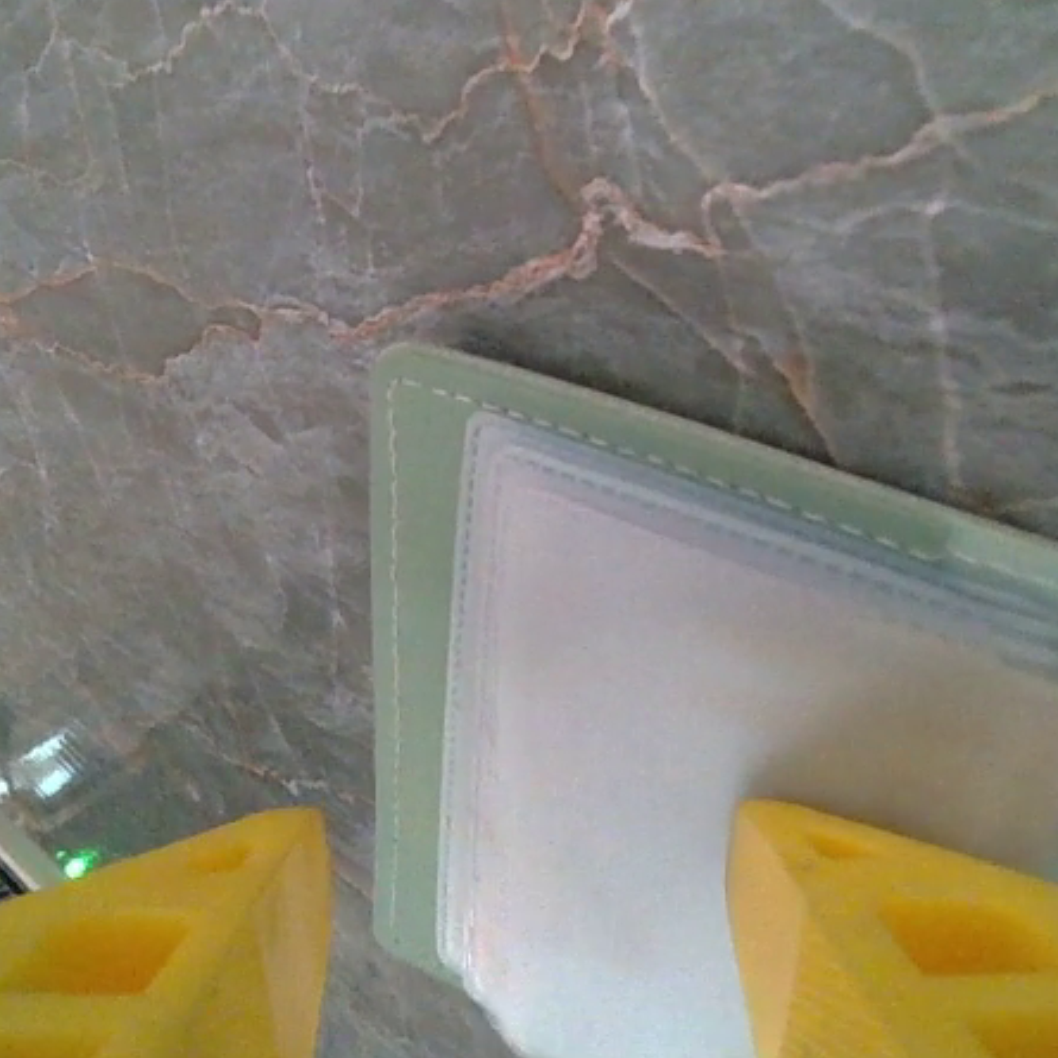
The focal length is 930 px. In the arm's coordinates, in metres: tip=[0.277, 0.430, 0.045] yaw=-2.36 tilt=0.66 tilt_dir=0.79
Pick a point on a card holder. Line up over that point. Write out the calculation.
Card holder: pixel (417, 645)
Where the gripper would land: (612, 755)
Error right in the picture: about -0.030 m
Error up in the picture: about 0.001 m
Picture right, in the arm's axes = (cos(yaw), sin(yaw)) = (cos(-2.36), sin(-2.36)) = (-0.710, -0.704)
Picture up, in the arm's axes = (-sin(yaw), cos(yaw)) = (0.704, -0.710)
Move = error right * picture right + error up * picture up = -0.030 * (-0.710, -0.704) + 0.001 * (0.704, -0.710) = (0.022, 0.020) m
Goal = tip + move = (0.277, 0.430) + (0.022, 0.020) = (0.299, 0.450) m
Distance to move = sqrt(0.022^2 + 0.020^2) = 0.030 m
Lined up before moving (within 0.02 m)? 0.030 >= 0.02, so no
